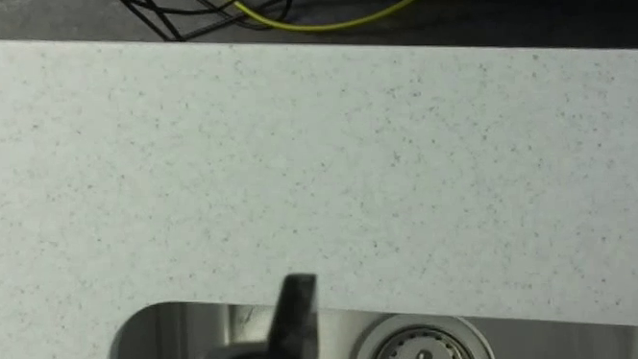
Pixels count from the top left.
Question: Give the 3D distance separating point 356,223 and point 36,21.
Options: 124.1 centimetres | 71.0 centimetres
Answer: 124.1 centimetres

Question: Looking at this photo, is point 36,21 or point 132,313 farther from where the picture was taken?
Options: point 36,21 | point 132,313
Answer: point 36,21

Question: what is distance between point 105,265 and point 132,313
Options: 3.3 centimetres | 1.6 centimetres
Answer: 3.3 centimetres

Question: Please estimate how far point 156,185 lies from point 324,73.
Options: 37.9 centimetres | 11.9 centimetres | 21.2 centimetres | 67.6 centimetres
Answer: 11.9 centimetres

